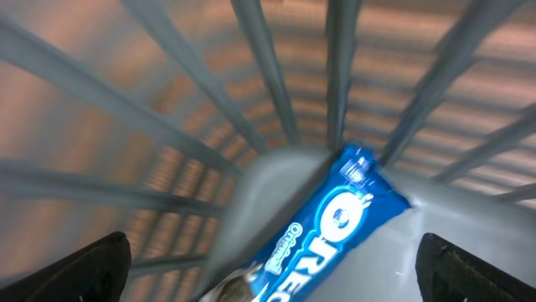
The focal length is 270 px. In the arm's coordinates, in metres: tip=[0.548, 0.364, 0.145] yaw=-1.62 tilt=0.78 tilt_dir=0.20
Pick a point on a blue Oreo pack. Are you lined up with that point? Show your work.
Blue Oreo pack: pixel (330, 226)
Where the gripper would land if it went straight down: (294, 242)
Error right in the image: about 0.022 m
Error up in the image: about 0.009 m
Image right, in the arm's axes = (cos(yaw), sin(yaw)) = (cos(-1.62), sin(-1.62)) = (-0.049, -0.999)
Image up, in the arm's axes = (-sin(yaw), cos(yaw)) = (0.999, -0.049)
Move = error right * image right + error up * image up = 0.022 * (-0.049, -0.999) + 0.009 * (0.999, -0.049) = (0.008, -0.022) m
Target = tip + move = (0.548, 0.364) + (0.008, -0.022) = (0.556, 0.342) m
Length of the move = sqrt(0.008^2 + (-0.022)^2) = 0.023 m
Lined up (within 0.02 m)? 0.023 >= 0.02, so no
